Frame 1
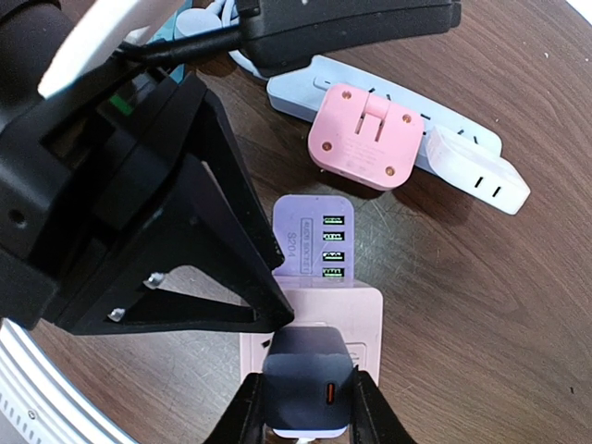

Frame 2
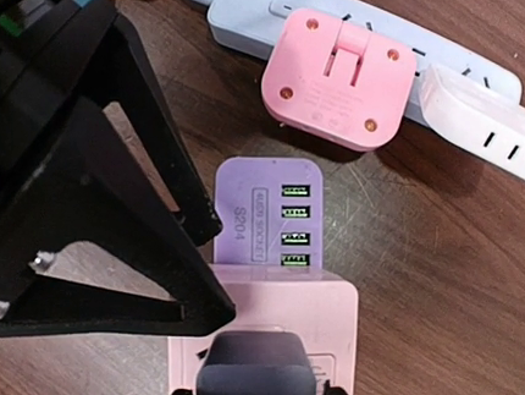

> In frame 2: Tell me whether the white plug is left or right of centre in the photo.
right
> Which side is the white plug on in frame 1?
right
